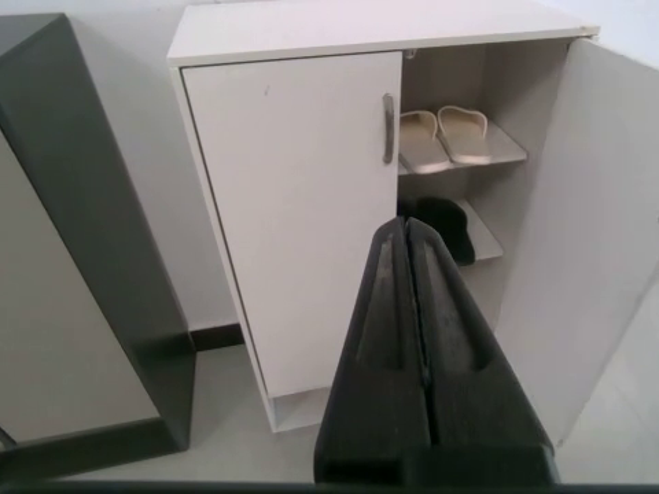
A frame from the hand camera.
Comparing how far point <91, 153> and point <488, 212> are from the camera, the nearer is point <91, 153>.
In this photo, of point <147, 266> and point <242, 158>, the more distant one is point <147, 266>.
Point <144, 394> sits 76.3cm from the camera.
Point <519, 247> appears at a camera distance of 74.7cm.
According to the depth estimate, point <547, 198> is 65.2cm from the camera.
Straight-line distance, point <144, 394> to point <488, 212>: 67.1cm.
